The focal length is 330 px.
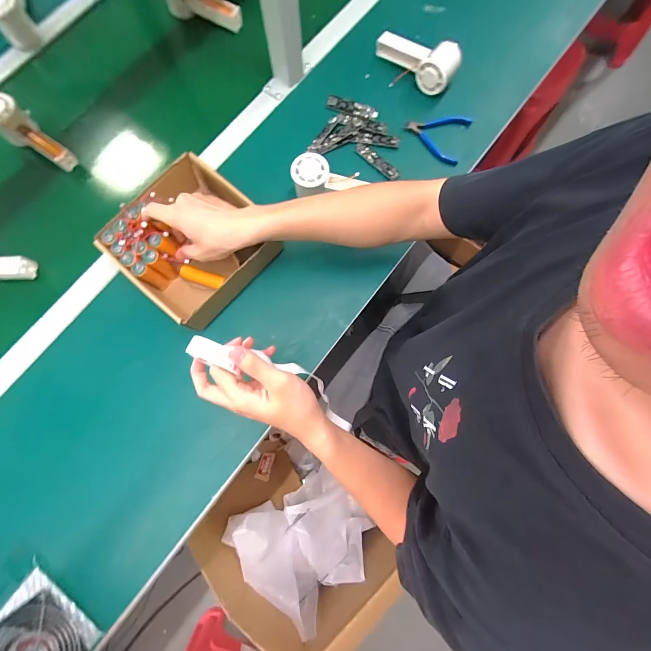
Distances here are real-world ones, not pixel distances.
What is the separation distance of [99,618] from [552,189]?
2.432ft

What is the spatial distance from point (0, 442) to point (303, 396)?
507 mm

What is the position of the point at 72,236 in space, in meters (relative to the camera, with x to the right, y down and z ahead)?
(-0.412, -0.145, 0.539)

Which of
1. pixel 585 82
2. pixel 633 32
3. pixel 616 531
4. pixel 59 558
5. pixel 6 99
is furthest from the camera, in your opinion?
pixel 585 82

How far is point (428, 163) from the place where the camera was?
1.896 ft

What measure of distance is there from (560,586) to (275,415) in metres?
0.244

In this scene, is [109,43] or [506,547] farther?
[109,43]

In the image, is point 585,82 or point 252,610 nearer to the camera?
point 252,610

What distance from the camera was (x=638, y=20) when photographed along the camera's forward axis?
1.332 meters

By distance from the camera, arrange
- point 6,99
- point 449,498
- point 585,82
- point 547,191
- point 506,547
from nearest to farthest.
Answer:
point 506,547 < point 449,498 < point 547,191 < point 6,99 < point 585,82

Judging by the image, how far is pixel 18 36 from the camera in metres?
0.612

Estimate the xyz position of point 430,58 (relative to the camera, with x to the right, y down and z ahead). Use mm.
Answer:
(184, -467, 580)

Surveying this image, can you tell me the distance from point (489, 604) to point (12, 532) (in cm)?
62.1

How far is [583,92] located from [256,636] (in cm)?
246.7

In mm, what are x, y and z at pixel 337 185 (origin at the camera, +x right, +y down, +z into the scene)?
(20, -226, 536)

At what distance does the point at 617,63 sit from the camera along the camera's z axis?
1.442 meters

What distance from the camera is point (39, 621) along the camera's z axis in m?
0.420

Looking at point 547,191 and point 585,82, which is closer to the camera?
point 547,191

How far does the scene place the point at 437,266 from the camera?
73.2 cm

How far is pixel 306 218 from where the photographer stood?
1.370 feet

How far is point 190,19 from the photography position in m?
0.680

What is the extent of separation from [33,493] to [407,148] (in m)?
0.815

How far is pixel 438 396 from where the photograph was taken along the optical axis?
0.316 m
